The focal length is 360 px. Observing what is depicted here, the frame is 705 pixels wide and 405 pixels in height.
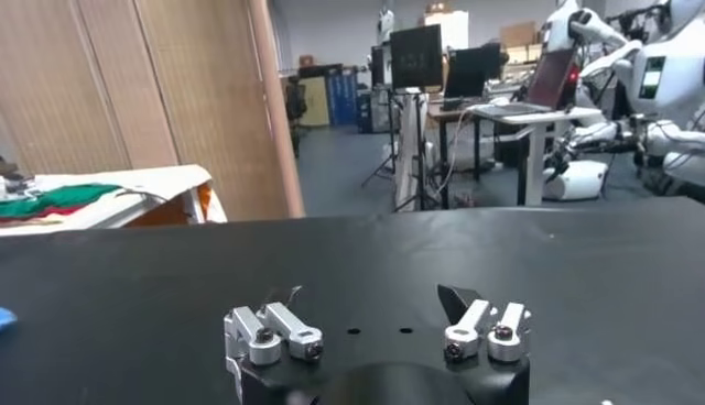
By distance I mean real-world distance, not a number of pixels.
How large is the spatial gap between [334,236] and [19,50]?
1.98 m

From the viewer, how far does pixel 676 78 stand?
57.65 inches

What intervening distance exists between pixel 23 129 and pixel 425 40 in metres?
2.11

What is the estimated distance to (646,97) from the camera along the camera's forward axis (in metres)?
1.57

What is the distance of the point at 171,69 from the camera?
171.3 centimetres

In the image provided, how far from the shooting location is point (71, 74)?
1698mm

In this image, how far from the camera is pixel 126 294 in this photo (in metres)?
0.48

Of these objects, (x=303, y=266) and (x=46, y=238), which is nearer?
(x=303, y=266)

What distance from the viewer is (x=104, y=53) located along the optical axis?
65.89 inches

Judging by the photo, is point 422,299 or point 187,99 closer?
point 422,299

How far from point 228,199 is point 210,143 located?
312mm

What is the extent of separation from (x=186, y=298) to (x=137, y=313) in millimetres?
56

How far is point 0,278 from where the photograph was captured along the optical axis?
1.849ft

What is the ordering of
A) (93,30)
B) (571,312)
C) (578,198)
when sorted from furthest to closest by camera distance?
(578,198)
(93,30)
(571,312)

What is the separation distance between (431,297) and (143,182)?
3.430 ft

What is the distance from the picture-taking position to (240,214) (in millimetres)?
1997

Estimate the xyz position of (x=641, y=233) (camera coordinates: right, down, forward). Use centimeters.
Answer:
(39.7, 4.2, 49.8)

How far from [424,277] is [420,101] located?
81.05 inches

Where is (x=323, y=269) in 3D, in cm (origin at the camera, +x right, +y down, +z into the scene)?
(-4.5, 8.9, 49.2)

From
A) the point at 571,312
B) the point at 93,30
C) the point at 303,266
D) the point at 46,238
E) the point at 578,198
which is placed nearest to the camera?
the point at 571,312

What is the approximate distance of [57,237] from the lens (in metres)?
0.73

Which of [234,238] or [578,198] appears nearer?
[234,238]

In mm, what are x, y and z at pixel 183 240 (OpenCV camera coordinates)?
(-313, 66, 650)
